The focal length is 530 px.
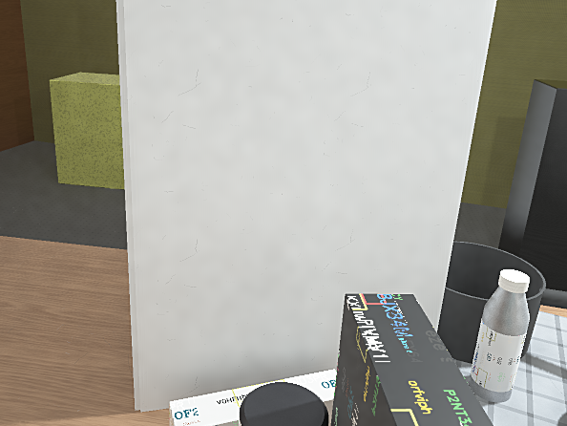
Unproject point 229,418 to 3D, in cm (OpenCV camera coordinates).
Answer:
(-5.3, 19.9, 52.1)

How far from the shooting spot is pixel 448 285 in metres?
0.831

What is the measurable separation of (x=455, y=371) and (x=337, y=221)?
0.769 ft

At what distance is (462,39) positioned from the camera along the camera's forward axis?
0.511m

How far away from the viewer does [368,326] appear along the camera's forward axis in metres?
0.383

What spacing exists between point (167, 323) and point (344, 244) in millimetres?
201

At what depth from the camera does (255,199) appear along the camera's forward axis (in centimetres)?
51.7

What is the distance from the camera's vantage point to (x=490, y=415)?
23.96 inches

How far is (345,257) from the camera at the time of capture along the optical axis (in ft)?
1.876

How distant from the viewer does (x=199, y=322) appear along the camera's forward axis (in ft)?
1.817

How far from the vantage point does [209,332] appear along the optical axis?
1.844 ft

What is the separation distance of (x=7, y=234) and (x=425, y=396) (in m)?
2.646

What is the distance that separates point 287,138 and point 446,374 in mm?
257

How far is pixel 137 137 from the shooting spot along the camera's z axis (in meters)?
0.463

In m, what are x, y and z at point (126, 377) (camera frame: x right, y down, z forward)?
(-0.185, 0.193, 0.625)

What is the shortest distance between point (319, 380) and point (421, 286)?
0.158 metres

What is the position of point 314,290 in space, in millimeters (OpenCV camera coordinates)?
(34, 84, 578)
